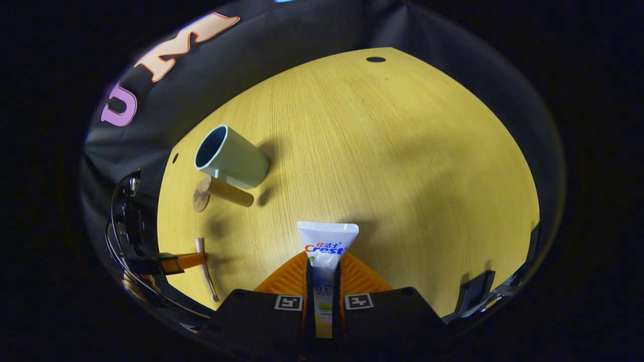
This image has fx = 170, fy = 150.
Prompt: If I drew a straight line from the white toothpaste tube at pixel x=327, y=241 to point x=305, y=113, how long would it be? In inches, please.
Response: In the real scene, the white toothpaste tube at pixel x=327, y=241 and point x=305, y=113 are separated by 10 in, point to point.

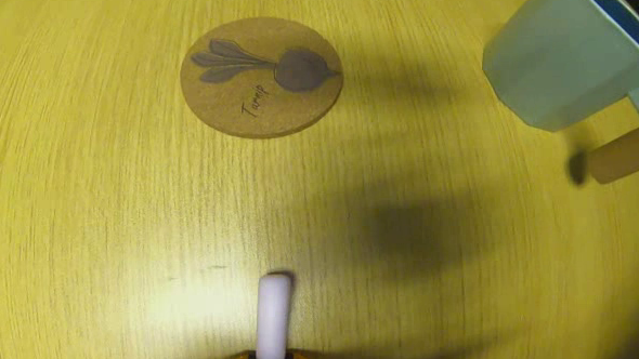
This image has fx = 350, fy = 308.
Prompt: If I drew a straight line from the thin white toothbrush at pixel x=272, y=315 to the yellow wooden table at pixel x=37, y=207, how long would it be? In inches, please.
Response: In the real scene, the thin white toothbrush at pixel x=272, y=315 and the yellow wooden table at pixel x=37, y=207 are separated by 5 in, point to point.

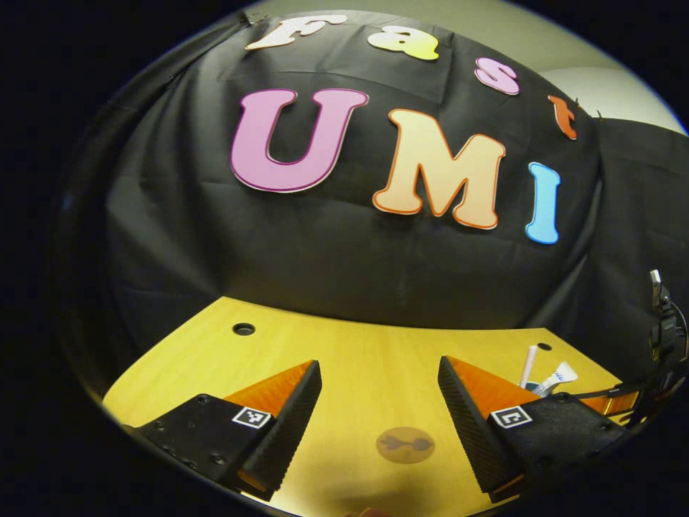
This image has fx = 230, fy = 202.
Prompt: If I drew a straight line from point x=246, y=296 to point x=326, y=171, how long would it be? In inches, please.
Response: In the real scene, point x=246, y=296 and point x=326, y=171 are separated by 16 in, point to point.

